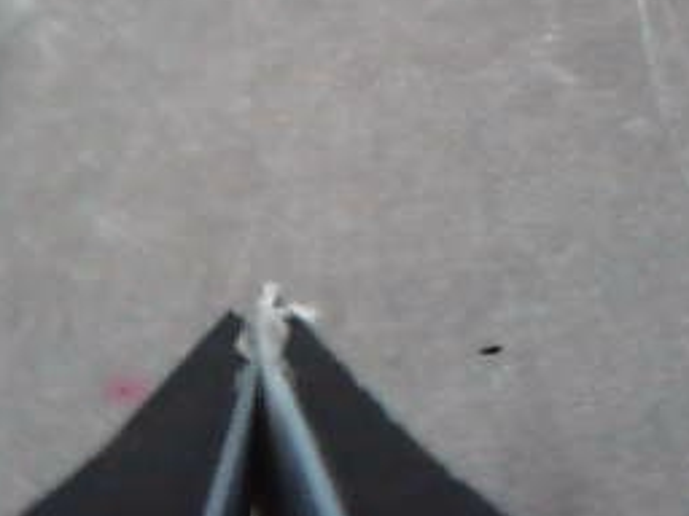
what is distance of pixel (92, 14) to the camera
(in cm) 44.9
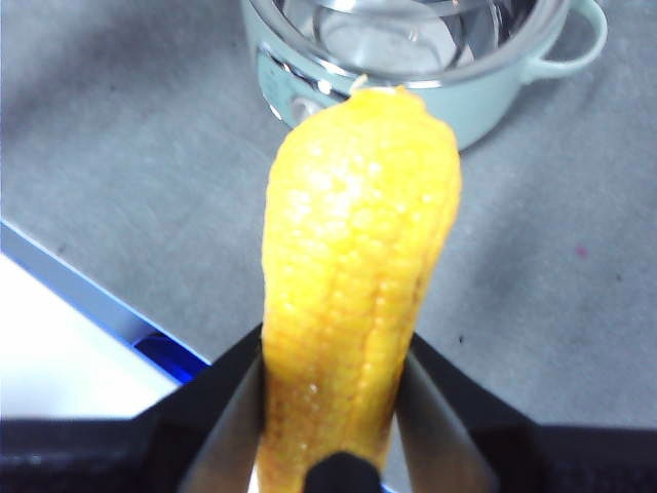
what is distance of the corn at pixel (354, 277) to the camera
(in cm) 9.1
